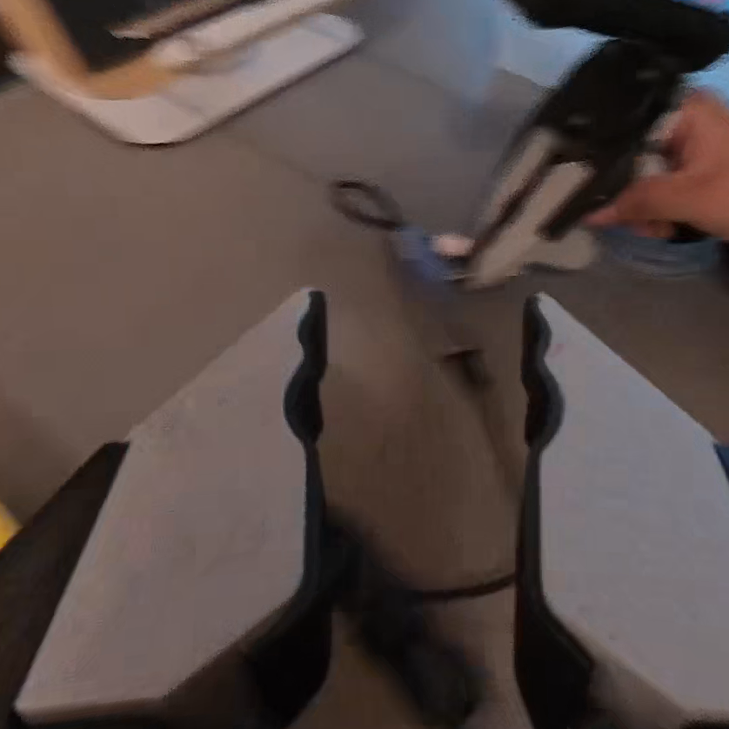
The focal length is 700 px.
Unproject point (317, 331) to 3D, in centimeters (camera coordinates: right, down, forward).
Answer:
(-0.8, -0.6, 12.8)

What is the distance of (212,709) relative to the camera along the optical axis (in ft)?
0.22

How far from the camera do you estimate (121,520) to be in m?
0.08

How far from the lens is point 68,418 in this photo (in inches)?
14.71

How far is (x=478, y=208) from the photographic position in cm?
47.3

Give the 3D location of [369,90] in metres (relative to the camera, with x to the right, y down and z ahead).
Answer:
(0.007, -0.218, 0.552)

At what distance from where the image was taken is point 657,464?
0.283 ft

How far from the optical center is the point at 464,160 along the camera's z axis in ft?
1.65

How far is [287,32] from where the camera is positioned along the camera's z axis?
0.59 metres

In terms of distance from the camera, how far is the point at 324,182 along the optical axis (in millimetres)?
485

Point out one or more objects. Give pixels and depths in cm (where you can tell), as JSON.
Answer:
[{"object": "blurred hub", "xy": [428, 256], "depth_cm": 43.5}, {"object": "black cable", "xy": [405, 632]}]
